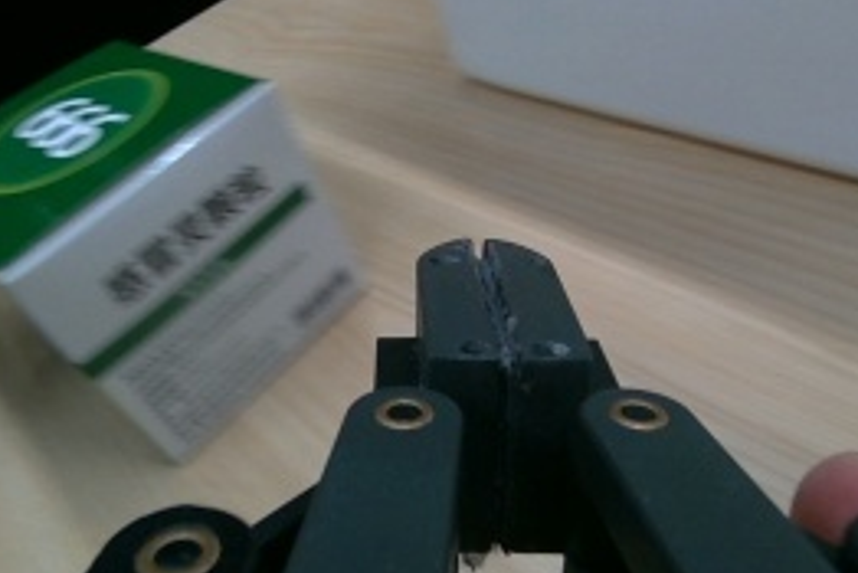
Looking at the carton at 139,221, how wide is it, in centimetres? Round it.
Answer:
Probably around 7 cm.
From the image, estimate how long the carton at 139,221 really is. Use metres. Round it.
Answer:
That's around 0.11 m.
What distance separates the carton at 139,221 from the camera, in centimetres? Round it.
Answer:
The camera is 16 cm from the carton at 139,221.
